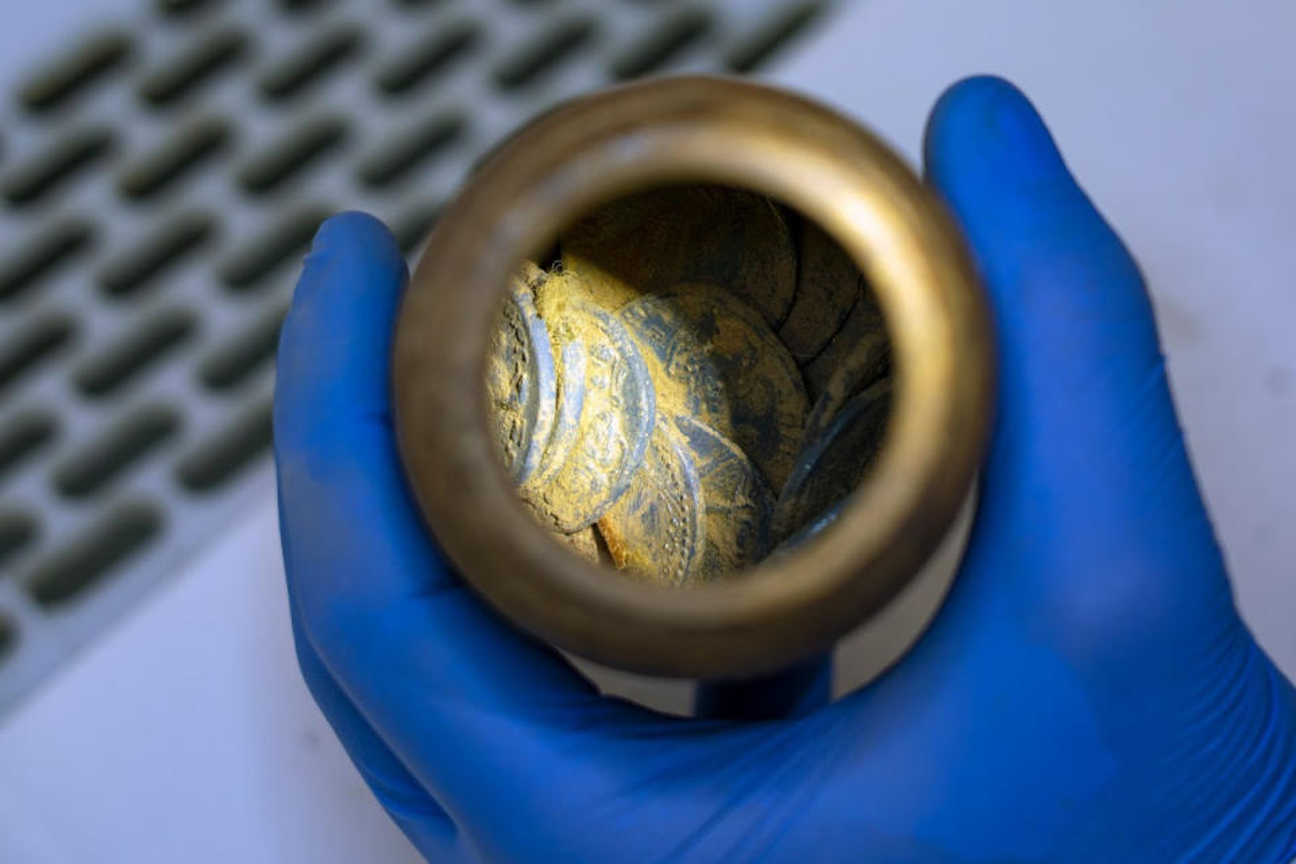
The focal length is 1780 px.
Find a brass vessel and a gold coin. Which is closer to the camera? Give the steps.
Brass vessel: pixel (793, 178), depth ~ 21.5 cm
Gold coin: pixel (598, 413), depth ~ 25.4 cm
Depths: 21.5 < 25.4
Answer: brass vessel
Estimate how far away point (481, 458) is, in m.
0.214
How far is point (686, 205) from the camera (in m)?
0.264
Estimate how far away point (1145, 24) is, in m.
0.328
